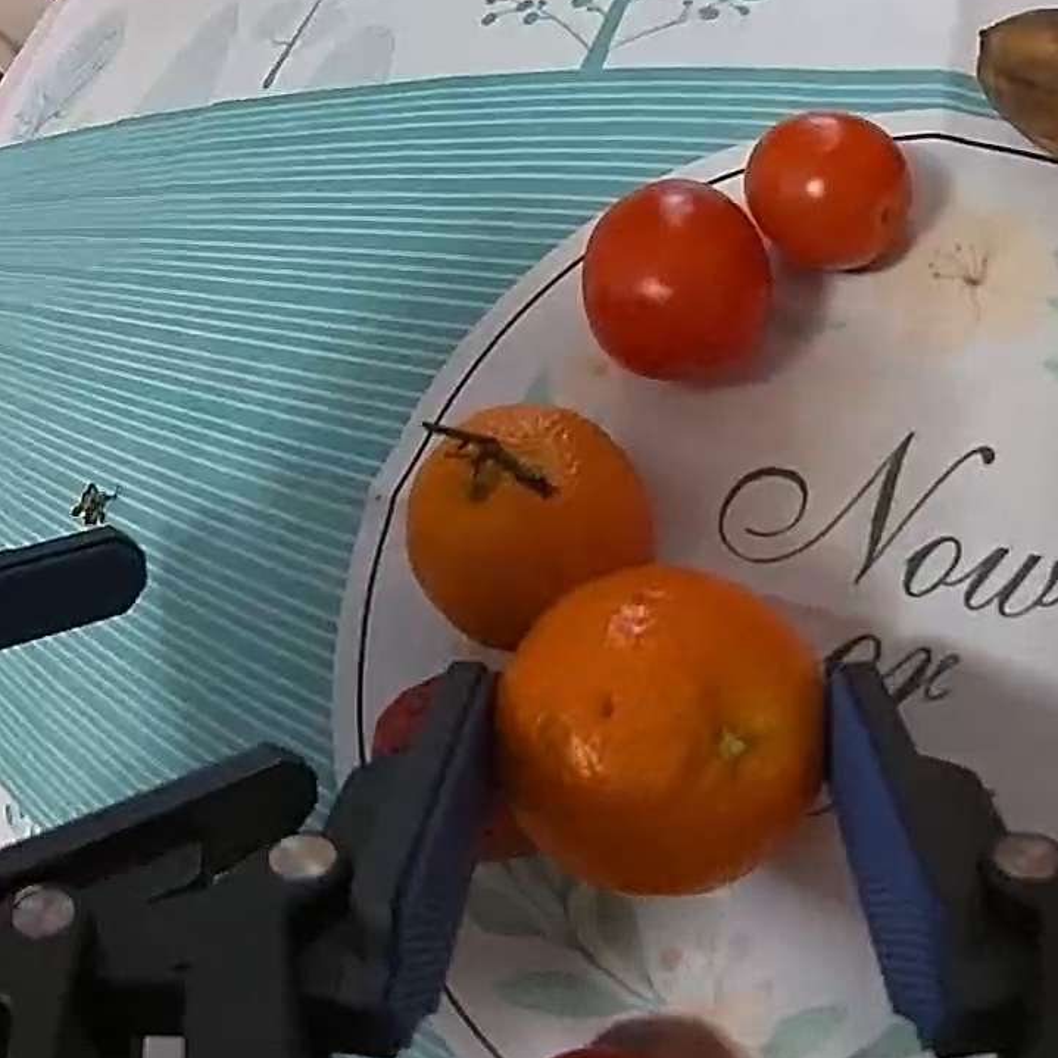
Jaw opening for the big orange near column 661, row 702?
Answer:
around 4.1 centimetres
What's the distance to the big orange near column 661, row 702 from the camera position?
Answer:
around 10.4 centimetres
